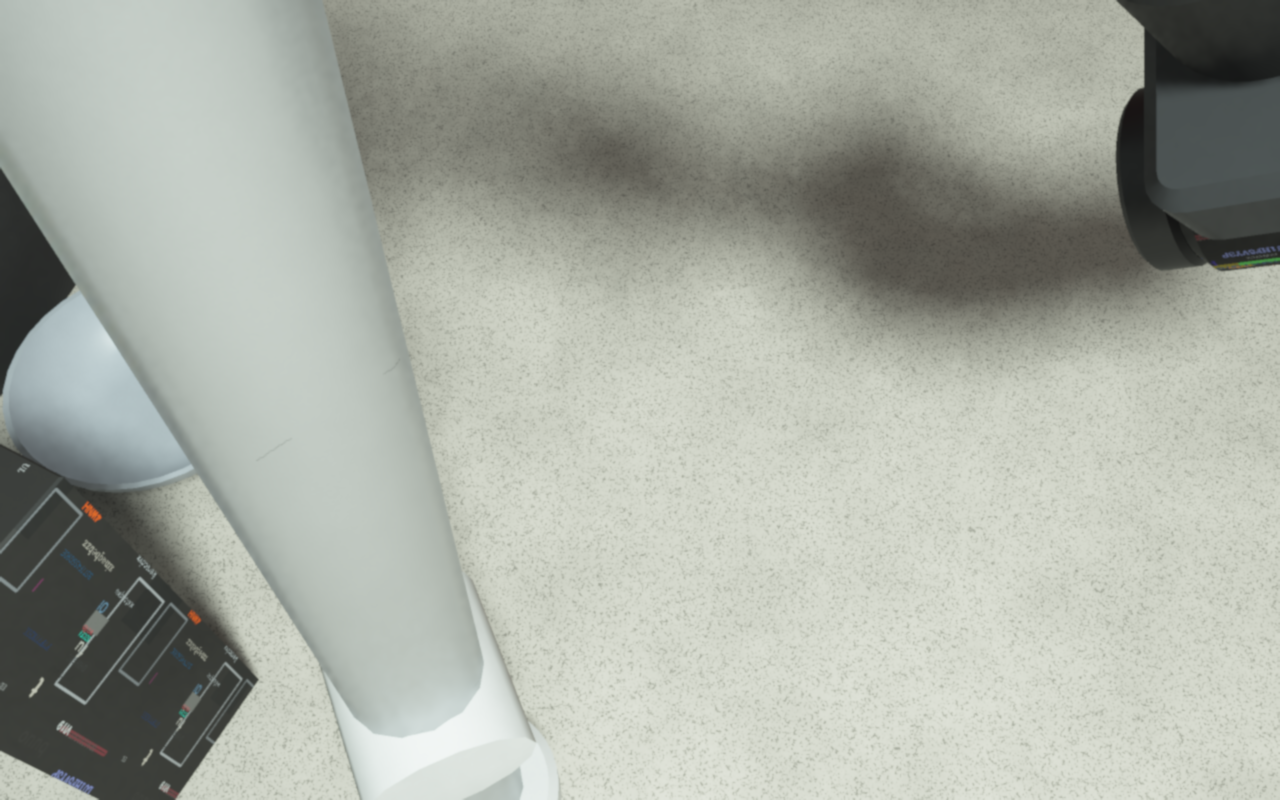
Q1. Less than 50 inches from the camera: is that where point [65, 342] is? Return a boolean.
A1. true

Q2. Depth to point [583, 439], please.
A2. around 23.1 inches

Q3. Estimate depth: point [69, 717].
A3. around 15.3 inches

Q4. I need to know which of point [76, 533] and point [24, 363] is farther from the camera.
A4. point [24, 363]

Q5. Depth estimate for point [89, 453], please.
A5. around 22.4 inches

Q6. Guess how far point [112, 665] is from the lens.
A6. around 15.8 inches

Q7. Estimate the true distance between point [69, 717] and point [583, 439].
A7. around 11.0 inches

